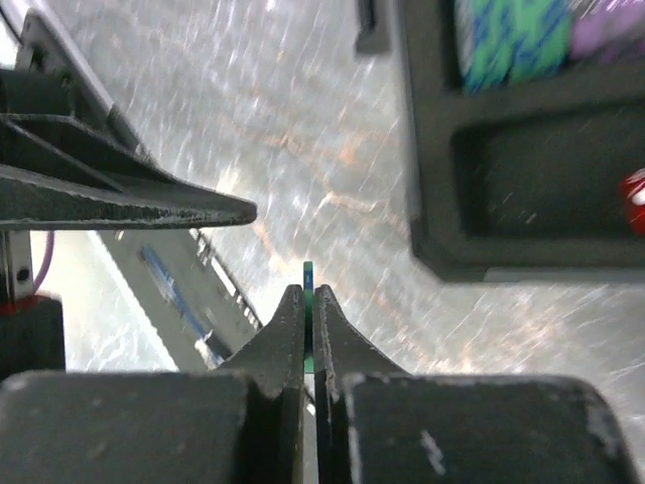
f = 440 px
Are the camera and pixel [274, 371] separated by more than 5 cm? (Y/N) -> Y
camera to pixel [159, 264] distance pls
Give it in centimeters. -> around 37.1 cm
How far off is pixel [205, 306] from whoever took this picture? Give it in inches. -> around 13.8 in
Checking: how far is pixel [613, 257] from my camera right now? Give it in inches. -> around 5.3 in
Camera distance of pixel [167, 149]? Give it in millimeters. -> around 342 mm
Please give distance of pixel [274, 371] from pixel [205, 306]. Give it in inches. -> around 11.4 in
